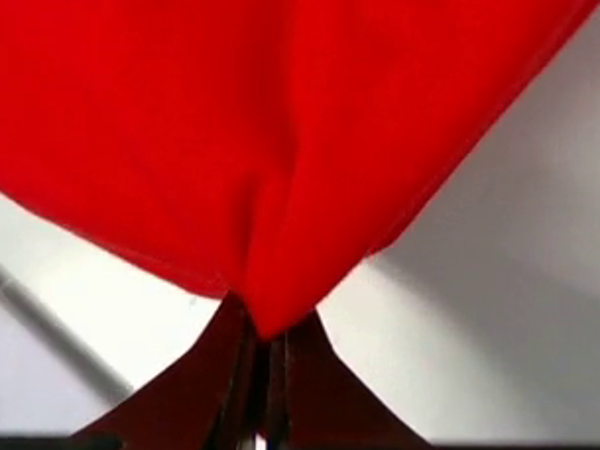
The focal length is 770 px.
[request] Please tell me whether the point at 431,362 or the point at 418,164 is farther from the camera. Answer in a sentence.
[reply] The point at 431,362 is the more distant one.
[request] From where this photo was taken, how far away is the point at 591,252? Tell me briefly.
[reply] Somewhere near 183 mm.
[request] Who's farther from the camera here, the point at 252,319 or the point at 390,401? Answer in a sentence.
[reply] The point at 390,401 is the farther one.
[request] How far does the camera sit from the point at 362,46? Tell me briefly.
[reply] About 142 mm from the camera.
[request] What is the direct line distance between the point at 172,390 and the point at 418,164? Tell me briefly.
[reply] Around 64 mm, point to point.
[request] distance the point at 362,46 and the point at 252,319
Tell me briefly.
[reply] 56 mm or so.
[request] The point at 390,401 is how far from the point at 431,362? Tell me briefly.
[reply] ~24 mm
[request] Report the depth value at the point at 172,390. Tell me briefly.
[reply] 91 mm from the camera.
